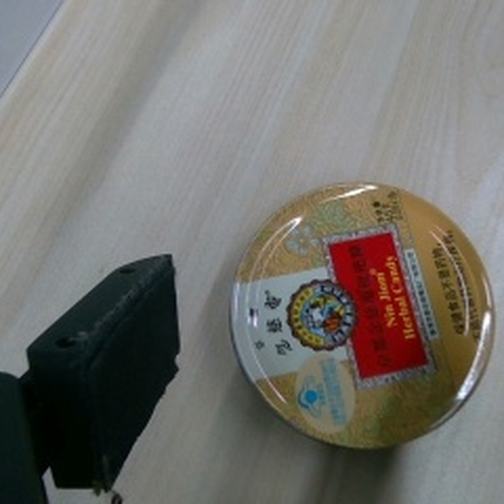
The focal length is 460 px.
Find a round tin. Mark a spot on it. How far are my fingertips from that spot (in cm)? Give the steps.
Where the fingertips would meet: pixel (351, 282), depth: about 11.4 cm
Round tin: pixel (362, 328), depth: about 11.8 cm
Forward = object depth - fingertip depth = 11.8 - 11.4 = 0.4 cm
Right of the fingertips: about 0.3 cm
Down from the fingertips: about 1.2 cm
Total distance = sqrt(forward^2 + right^2 + down^2) = sqrt(0.4^2 + 0.3^2 + 1.2^2) = 1.3 cm
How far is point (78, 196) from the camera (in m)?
0.15
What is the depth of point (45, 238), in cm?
14.3
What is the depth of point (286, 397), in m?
0.11
